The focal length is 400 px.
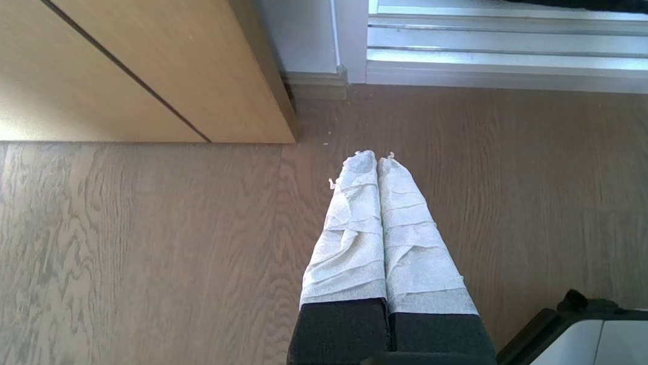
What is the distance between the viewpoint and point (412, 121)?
0.713 m

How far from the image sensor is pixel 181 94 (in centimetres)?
50.6

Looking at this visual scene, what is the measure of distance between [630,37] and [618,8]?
0.280 feet

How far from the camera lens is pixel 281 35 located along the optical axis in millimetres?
563

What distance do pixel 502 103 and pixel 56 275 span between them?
2.751 ft

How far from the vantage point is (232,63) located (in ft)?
1.387

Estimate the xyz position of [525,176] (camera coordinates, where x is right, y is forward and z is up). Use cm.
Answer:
(35.3, 67.9, 1.1)

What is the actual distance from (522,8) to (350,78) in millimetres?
313

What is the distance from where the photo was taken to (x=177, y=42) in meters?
0.388

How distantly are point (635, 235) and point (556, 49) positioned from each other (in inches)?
13.35

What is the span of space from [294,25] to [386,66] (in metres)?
0.208

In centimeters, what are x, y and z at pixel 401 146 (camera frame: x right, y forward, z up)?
(13.9, 70.5, 6.4)

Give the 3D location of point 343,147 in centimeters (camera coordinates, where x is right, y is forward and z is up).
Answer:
(3.6, 71.2, 6.2)

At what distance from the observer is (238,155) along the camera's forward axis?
0.710m

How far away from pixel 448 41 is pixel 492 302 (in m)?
0.443

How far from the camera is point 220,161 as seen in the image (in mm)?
708

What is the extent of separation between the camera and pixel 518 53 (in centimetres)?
65.6

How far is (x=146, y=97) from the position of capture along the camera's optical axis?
0.516 metres
